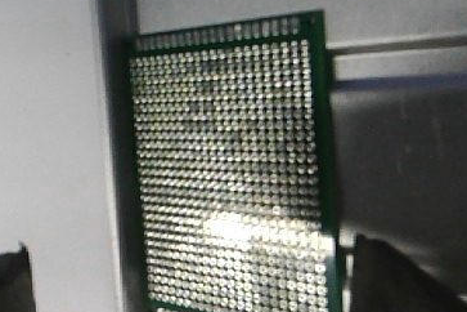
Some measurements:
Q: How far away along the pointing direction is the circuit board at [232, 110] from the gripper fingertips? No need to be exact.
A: Approx. 5 centimeters
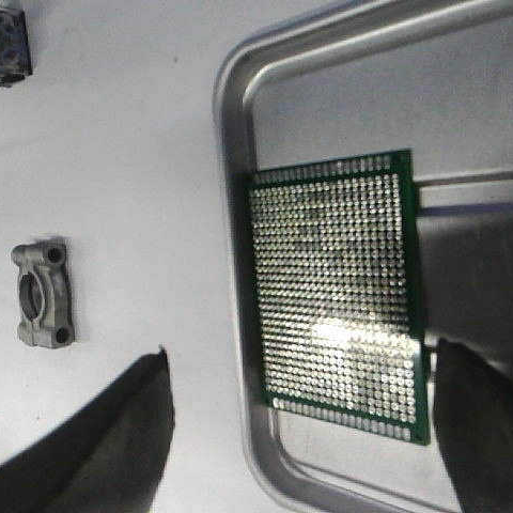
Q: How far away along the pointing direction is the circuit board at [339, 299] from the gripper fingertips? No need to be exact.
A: Approx. 4 centimeters
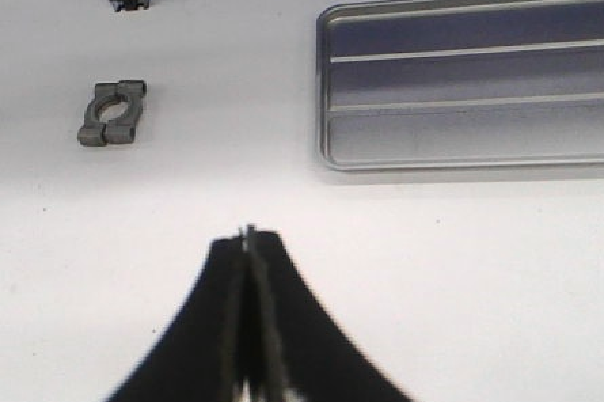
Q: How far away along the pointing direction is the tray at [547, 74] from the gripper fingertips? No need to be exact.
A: Approx. 31 centimeters
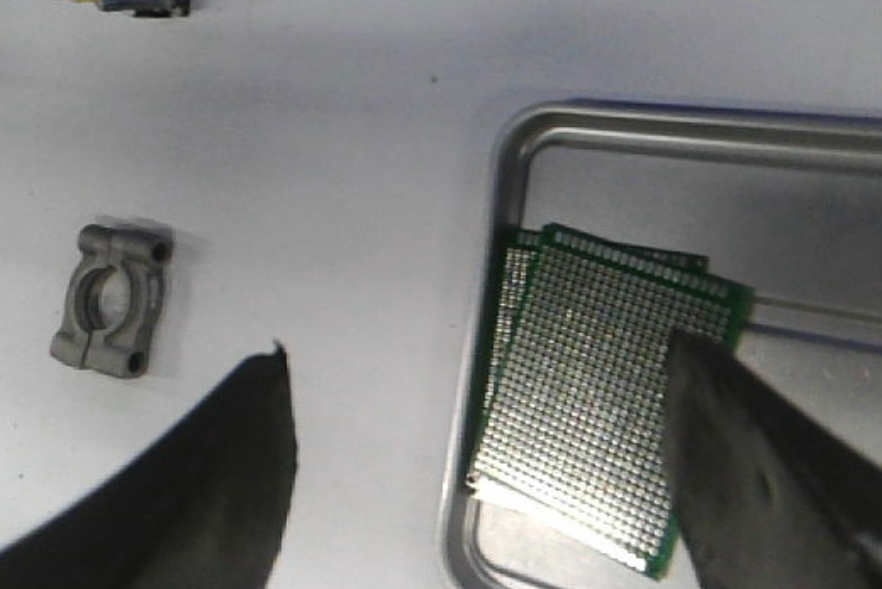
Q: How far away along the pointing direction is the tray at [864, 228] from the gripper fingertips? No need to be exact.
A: Approx. 10 centimeters
